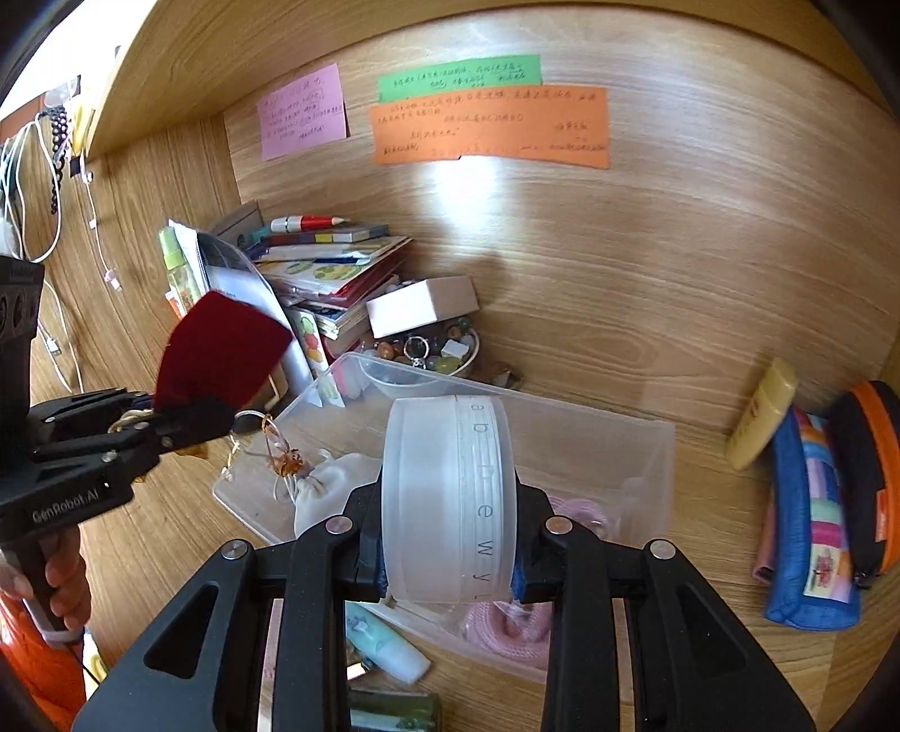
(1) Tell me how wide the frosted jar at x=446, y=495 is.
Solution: Something like 3.1 centimeters.
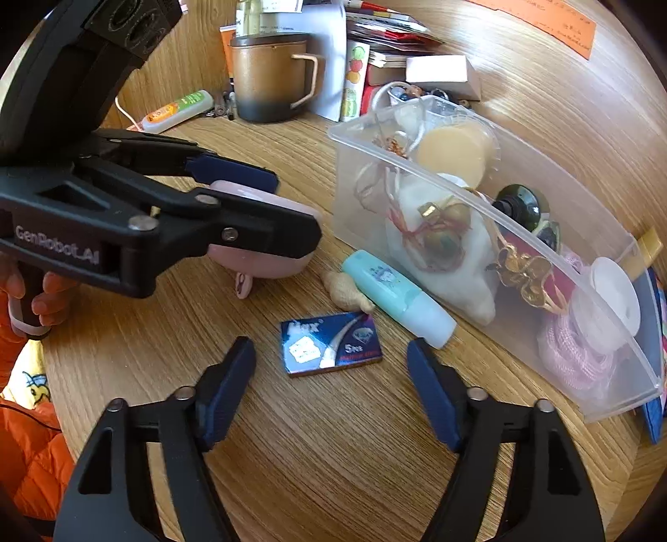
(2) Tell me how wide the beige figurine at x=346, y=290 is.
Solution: Something like 1.5 centimeters.
